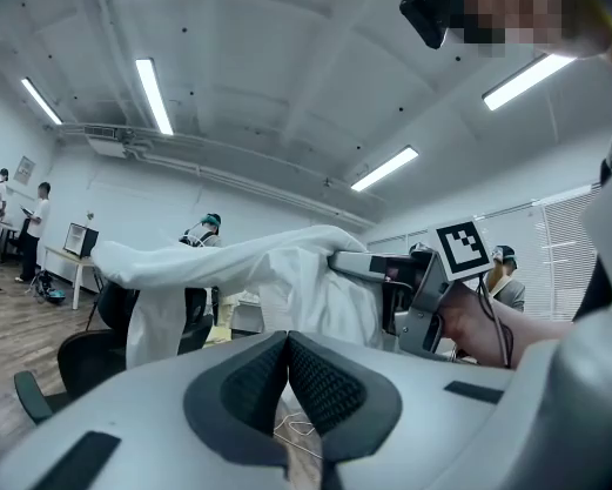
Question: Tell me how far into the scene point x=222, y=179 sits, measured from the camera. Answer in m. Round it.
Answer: Roughly 3.1 m.

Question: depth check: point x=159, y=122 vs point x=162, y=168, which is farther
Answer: Point x=162, y=168.

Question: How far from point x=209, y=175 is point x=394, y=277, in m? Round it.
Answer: Roughly 3.7 m.

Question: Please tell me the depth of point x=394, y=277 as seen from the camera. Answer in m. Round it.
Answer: Roughly 0.2 m.

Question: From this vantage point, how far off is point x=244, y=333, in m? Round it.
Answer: Roughly 3.4 m.

